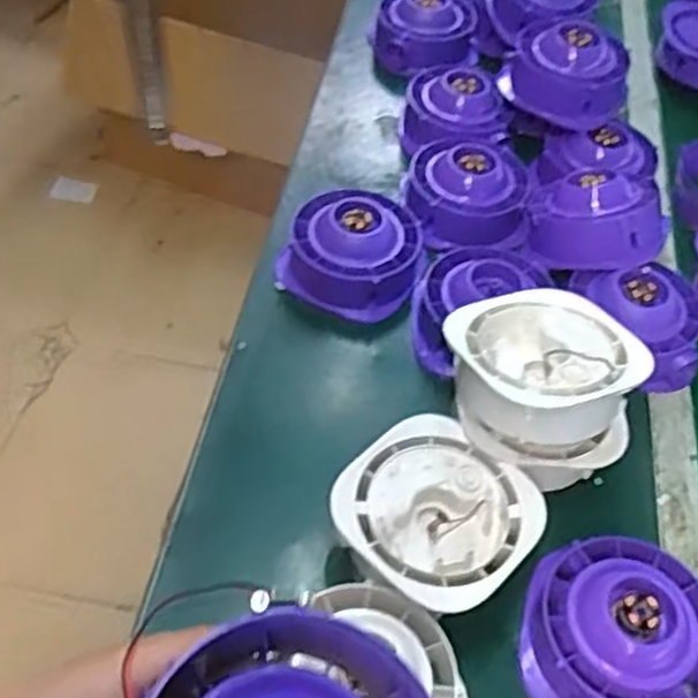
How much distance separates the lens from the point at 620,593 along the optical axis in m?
0.601

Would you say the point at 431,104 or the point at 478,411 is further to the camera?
the point at 431,104

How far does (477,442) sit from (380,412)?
0.449ft

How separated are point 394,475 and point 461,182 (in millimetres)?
369

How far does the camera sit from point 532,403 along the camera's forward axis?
60.1 cm

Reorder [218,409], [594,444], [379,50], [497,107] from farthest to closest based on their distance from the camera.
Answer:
[379,50] > [497,107] > [218,409] > [594,444]

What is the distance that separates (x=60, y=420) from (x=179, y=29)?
0.777m

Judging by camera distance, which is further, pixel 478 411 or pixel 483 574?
pixel 478 411

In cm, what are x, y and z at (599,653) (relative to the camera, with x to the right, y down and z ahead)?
(17.5, 21.2, 58.4)

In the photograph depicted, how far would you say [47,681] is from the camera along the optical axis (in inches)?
14.37

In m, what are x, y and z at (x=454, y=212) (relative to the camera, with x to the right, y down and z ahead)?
(0.110, -0.143, 0.868)

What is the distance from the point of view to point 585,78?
35.72 inches

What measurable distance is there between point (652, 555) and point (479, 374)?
0.188 meters

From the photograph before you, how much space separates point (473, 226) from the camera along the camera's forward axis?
0.876 m

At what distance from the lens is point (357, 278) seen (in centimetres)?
80.4

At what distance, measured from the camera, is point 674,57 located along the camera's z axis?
3.442 ft

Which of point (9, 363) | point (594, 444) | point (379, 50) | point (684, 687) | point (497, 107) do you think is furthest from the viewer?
point (9, 363)

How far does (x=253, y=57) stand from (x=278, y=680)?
1.423m

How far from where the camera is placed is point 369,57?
110.7 centimetres

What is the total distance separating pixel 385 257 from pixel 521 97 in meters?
0.286

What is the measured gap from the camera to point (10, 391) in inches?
64.95

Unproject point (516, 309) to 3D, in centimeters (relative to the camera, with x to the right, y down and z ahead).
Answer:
(14.0, -3.3, 69.5)

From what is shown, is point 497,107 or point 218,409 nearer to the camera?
point 218,409
